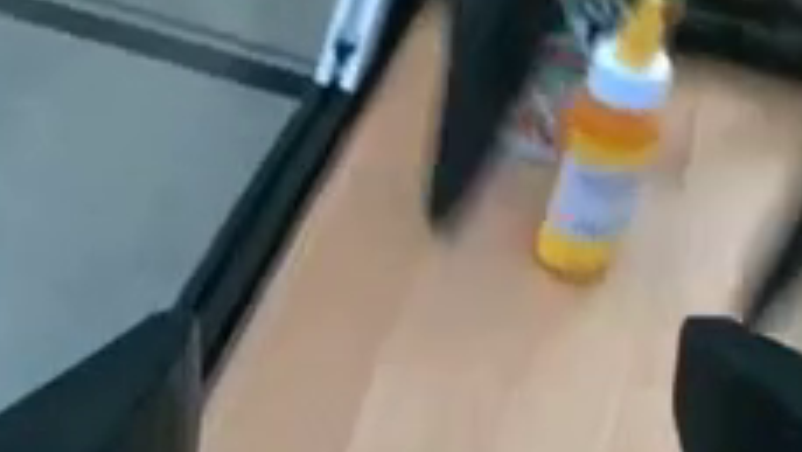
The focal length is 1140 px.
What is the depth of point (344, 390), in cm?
39.8
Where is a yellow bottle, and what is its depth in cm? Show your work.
Pixel: (611, 124)
Edge pixels: (560, 123), (656, 142)
Apparent span = sqrt((656 - 560)**2 + (142 - 123)**2) = 98 px
Real span ~ 3.5 cm
Depth = focal length * real span / apparent span = 1140 * 3.5 / 98 = 40.7 cm
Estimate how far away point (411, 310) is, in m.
0.429
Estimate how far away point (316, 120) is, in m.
0.507
